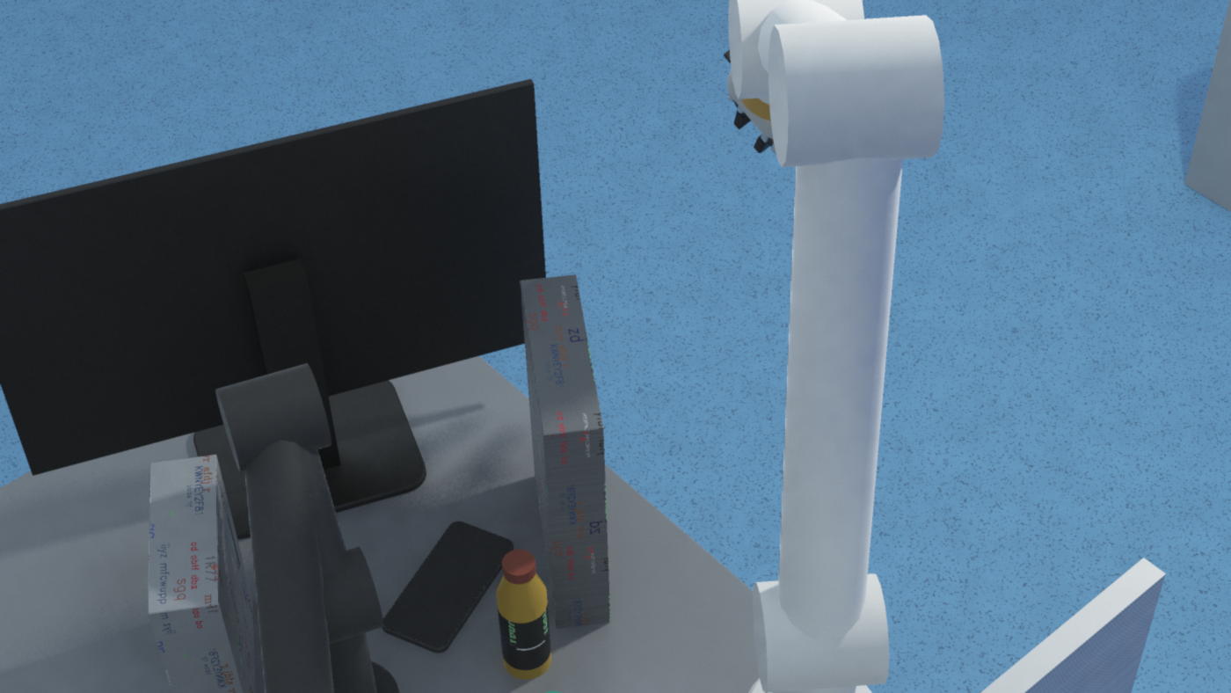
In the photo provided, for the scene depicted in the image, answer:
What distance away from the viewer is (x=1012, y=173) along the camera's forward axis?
11.924 ft

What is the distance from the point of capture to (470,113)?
1803mm

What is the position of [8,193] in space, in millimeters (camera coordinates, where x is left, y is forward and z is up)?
(1141, 3652, 287)

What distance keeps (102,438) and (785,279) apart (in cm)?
174.1

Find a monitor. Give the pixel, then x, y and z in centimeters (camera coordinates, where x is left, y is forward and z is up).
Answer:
(273, 287), at (32.1, 182.6, 5.6)

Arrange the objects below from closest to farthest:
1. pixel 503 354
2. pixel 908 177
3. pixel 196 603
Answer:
pixel 196 603 < pixel 503 354 < pixel 908 177

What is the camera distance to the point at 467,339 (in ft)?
6.56

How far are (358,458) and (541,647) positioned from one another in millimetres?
335

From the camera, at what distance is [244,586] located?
6.097ft

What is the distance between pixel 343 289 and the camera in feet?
6.22

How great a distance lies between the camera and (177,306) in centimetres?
183.6

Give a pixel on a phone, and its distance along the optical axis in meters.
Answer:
(447, 587), 1.909 meters

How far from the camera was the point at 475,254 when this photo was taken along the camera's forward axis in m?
1.92

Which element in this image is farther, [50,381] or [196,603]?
[50,381]

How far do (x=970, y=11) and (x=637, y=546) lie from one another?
7.683ft

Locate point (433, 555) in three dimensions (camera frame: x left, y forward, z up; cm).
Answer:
(18.1, 193.7, -20.8)

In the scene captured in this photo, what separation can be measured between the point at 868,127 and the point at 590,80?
2619 millimetres

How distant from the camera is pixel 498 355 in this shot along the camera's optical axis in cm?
332.4

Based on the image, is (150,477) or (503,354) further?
(503,354)
